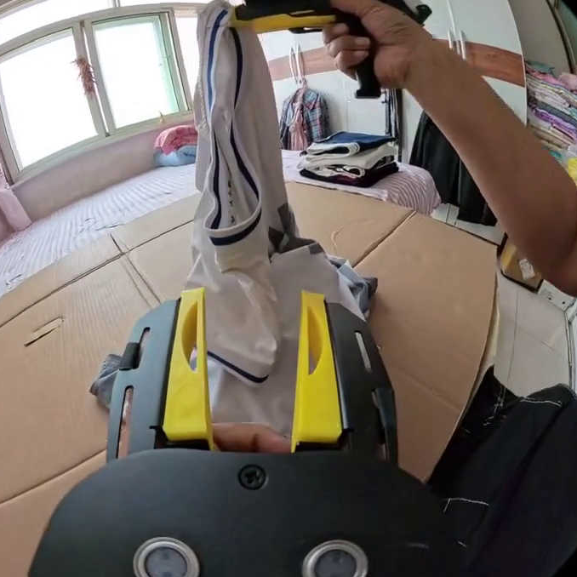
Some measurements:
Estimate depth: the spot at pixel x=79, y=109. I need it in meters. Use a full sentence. The estimated depth of the spot at pixel x=79, y=109 from the camera is 1.163 meters.
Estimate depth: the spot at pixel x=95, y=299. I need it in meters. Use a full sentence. The estimated depth of the spot at pixel x=95, y=299 from the camera is 0.344 meters.
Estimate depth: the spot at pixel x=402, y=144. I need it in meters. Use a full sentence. The estimated depth of the spot at pixel x=402, y=144 from the camera is 1.490 meters.
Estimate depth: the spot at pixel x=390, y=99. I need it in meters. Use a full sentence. The estimated depth of the spot at pixel x=390, y=99 from the camera is 1.309 meters.
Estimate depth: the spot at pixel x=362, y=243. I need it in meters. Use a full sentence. The estimated depth of the spot at pixel x=362, y=243 from the camera is 0.423 meters.
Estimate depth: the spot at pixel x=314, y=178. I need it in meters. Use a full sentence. The estimated depth of the spot at pixel x=314, y=178 from the camera is 0.876 meters.
